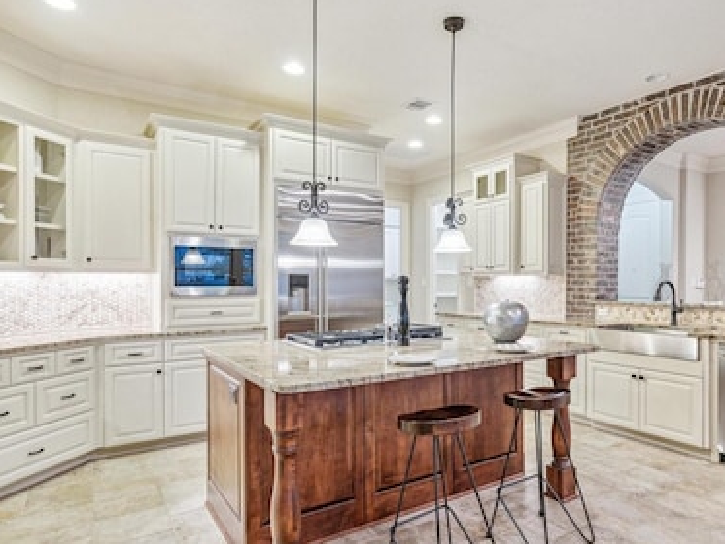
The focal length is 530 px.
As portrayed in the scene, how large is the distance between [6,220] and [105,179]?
74 cm

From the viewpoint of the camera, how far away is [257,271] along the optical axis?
181 inches

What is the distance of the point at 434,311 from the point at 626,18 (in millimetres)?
4626

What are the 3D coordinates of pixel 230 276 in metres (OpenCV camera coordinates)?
(-1.06, 0.04, 4.49)

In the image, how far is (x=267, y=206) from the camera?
4528mm

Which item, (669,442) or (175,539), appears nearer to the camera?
(175,539)

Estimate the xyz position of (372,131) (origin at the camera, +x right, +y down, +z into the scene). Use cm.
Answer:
(13, -151, 571)

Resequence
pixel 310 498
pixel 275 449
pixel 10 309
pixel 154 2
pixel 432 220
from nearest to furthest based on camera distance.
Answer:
pixel 275 449 → pixel 310 498 → pixel 154 2 → pixel 10 309 → pixel 432 220

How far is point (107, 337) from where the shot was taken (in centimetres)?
391

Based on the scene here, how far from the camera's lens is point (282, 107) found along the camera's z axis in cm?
500

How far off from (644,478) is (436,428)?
6.60 ft

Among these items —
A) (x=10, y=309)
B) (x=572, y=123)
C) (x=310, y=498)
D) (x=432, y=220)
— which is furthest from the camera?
(x=432, y=220)

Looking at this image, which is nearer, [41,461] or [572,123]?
[41,461]

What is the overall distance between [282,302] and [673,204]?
210 inches

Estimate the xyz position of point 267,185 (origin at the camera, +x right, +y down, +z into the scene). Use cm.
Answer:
(-77, -72, 453)

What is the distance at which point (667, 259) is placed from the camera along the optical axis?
259 inches

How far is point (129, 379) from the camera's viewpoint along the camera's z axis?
13.1 ft

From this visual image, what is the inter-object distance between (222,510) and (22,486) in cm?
145

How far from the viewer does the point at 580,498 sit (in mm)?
2777

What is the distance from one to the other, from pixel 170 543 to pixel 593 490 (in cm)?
238

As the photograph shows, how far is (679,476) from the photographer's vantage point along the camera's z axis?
10.6 feet

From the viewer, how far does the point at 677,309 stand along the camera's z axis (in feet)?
13.7

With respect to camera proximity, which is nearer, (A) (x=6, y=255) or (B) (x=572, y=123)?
(A) (x=6, y=255)
